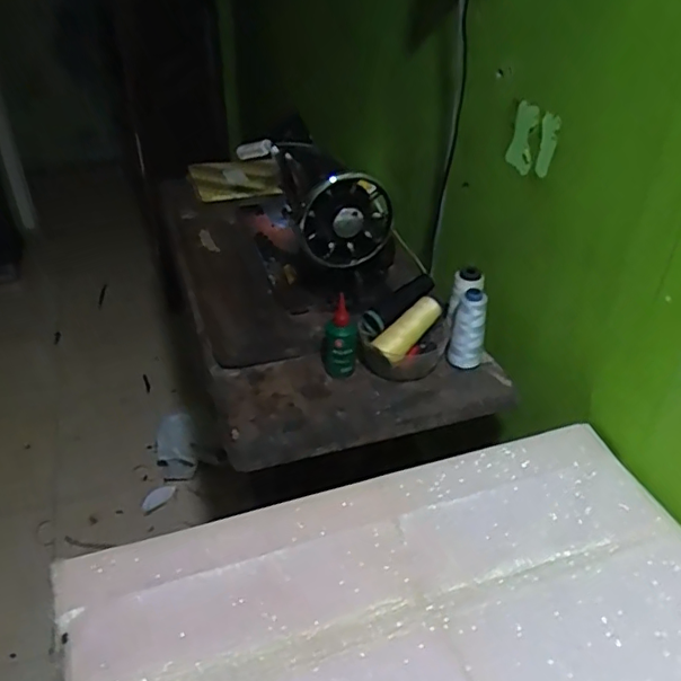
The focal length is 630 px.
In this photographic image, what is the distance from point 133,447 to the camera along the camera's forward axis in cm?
171.5

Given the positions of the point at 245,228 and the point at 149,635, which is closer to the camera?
the point at 149,635

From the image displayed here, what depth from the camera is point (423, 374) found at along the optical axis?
83.7 cm

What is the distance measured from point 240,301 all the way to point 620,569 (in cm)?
60.8

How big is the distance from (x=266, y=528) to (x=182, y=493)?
1005 millimetres

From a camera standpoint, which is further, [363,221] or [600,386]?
[363,221]

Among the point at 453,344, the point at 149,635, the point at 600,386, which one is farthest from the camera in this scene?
the point at 453,344

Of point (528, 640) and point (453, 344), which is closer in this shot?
point (528, 640)

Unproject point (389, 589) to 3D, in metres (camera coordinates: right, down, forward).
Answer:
(0.046, 0.235, 0.597)

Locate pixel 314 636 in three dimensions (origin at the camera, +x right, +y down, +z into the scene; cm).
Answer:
(-2.4, 26.6, 56.6)

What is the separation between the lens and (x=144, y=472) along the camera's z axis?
5.282ft

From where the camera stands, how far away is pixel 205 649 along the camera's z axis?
1.805ft

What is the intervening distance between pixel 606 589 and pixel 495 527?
0.374 feet

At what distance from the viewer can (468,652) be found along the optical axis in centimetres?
55.3

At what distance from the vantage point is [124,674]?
20.98 inches

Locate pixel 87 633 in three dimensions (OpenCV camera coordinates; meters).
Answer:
(-0.224, 0.259, 0.560)

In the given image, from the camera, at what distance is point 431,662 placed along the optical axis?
1.796 feet

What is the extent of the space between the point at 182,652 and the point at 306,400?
13.40 inches

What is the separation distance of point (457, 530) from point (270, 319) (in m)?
0.426

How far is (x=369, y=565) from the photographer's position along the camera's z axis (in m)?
0.612

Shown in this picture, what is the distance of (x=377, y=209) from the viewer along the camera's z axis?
2.728 ft

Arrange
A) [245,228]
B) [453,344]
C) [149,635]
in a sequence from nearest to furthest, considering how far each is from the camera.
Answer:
[149,635] → [453,344] → [245,228]

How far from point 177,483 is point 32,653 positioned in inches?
18.77
